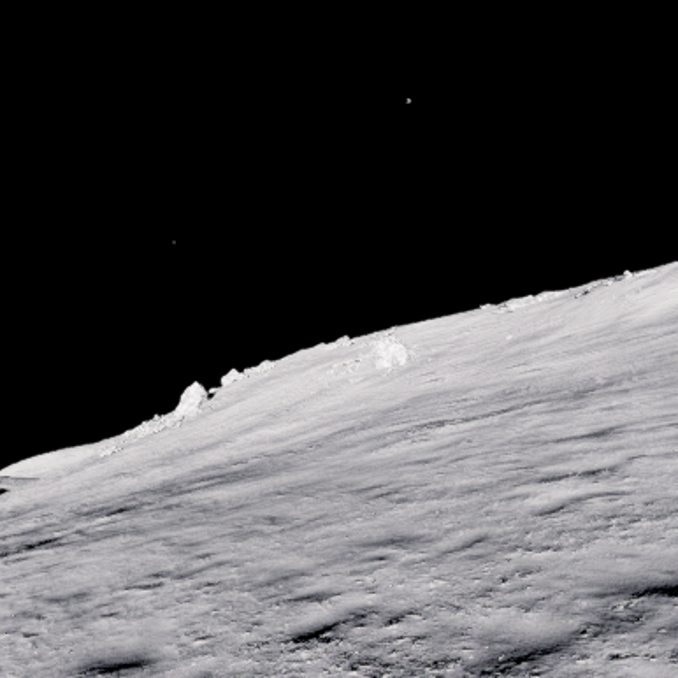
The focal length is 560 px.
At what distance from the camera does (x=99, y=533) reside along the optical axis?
15578mm

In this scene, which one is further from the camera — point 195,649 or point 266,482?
point 266,482

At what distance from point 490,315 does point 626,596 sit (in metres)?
48.5

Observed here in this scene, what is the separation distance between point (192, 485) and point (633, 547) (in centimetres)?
1814

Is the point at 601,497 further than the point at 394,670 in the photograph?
Yes

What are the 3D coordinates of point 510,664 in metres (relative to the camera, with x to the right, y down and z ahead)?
(1.35, 2.60, 4.34)

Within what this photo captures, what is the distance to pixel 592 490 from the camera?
8.61 metres

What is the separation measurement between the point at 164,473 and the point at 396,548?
25.4 m

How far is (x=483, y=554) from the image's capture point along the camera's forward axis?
6.94 metres

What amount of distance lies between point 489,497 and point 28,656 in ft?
24.0

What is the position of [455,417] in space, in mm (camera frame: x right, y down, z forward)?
(4129, 2941, 20395)

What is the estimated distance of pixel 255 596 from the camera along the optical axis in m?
7.24

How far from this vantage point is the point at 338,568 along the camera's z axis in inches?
301

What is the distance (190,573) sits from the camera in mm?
9090

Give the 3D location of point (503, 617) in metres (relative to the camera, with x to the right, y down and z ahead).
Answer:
(1.53, 2.64, 5.17)

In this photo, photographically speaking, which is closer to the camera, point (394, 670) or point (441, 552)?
point (394, 670)

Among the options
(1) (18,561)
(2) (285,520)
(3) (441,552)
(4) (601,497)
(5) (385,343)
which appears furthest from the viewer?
(5) (385,343)

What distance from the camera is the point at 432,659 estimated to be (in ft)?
15.3

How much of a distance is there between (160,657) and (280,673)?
1.80 meters

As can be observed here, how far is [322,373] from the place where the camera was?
49.8 m

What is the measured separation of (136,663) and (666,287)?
125 ft

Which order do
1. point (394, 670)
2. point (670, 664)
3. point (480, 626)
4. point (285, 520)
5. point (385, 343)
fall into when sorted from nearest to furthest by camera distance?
point (670, 664), point (394, 670), point (480, 626), point (285, 520), point (385, 343)

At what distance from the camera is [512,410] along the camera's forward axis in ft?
61.0
